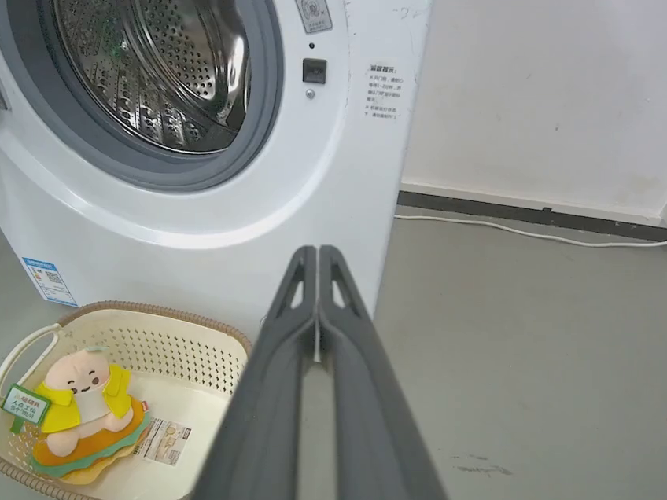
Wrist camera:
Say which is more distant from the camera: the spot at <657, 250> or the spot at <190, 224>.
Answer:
spot at <657, 250>
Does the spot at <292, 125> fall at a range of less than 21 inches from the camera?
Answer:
yes
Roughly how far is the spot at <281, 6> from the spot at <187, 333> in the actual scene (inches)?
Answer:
17.1
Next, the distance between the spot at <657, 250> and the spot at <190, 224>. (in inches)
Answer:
41.5
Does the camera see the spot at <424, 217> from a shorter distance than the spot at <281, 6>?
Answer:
no
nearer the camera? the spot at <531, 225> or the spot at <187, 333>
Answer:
spot at <187, 333>
